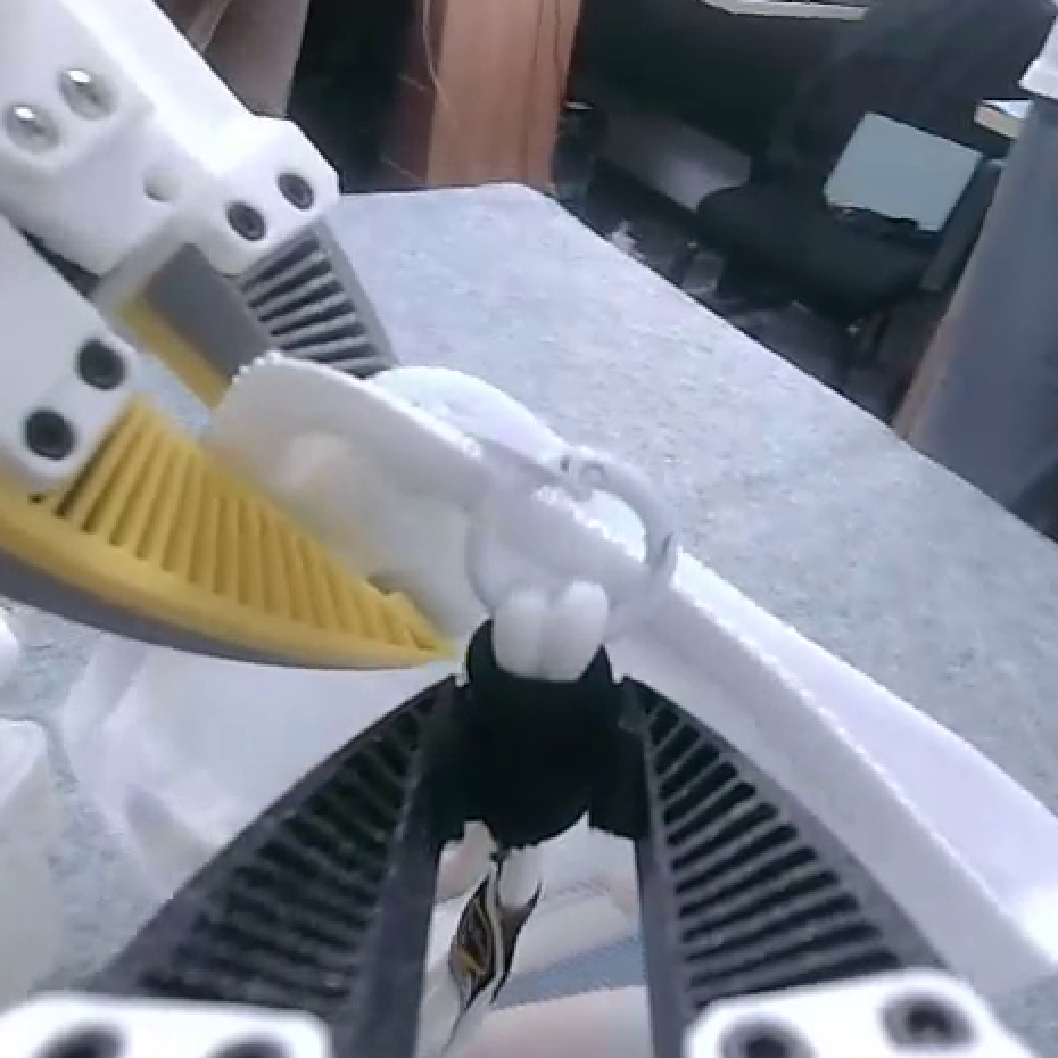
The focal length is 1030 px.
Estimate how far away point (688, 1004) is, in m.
0.08
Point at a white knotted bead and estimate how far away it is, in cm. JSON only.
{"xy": [554, 629], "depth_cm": 12.4}
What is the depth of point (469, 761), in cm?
12.4
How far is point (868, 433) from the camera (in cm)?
63.5
